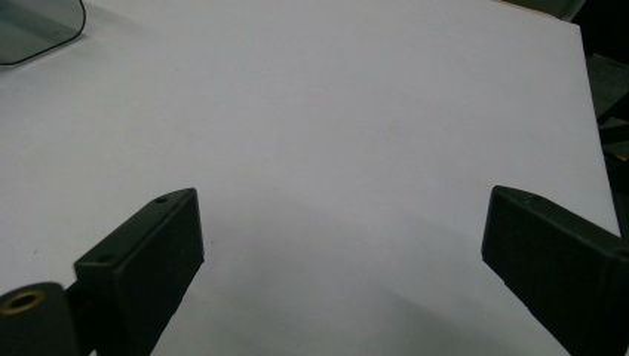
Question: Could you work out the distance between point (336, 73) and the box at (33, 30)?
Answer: The Euclidean distance from point (336, 73) to the box at (33, 30) measures 7.1 in.

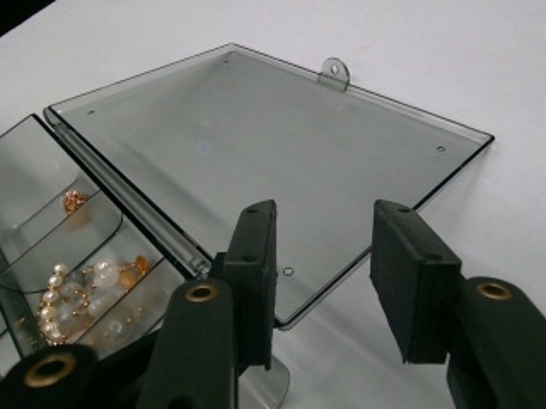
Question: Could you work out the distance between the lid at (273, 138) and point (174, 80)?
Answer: The Euclidean distance from the lid at (273, 138) to point (174, 80) measures 4.2 in.

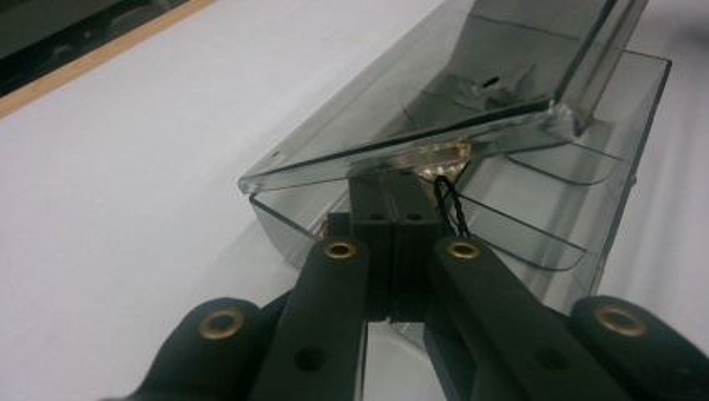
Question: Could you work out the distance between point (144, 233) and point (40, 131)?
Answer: The Euclidean distance from point (144, 233) to point (40, 131) measures 5.7 in.

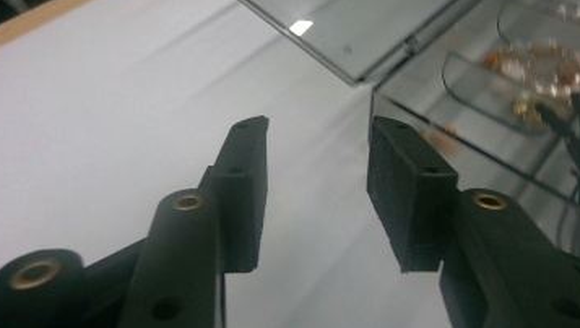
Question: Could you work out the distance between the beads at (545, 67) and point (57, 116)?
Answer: The Euclidean distance from the beads at (545, 67) to point (57, 116) measures 10.6 in.

